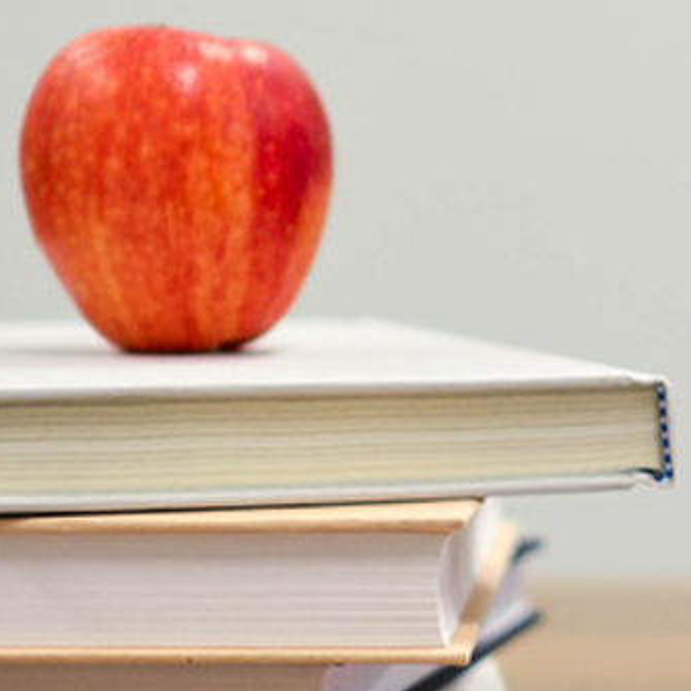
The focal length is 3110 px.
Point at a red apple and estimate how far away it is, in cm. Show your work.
Location: (178, 184)
Edges: (124, 27), (232, 345)
Size in the image = √((232 - 124)² + (345 - 27)²) = 336 px
Real size ≈ 7.9 cm
Distance from the camera = focal length · real size / size in the image = 3110 · 7.9 / 336 = 73.1 cm
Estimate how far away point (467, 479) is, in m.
0.656
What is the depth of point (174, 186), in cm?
72.5
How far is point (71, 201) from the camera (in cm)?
73.3
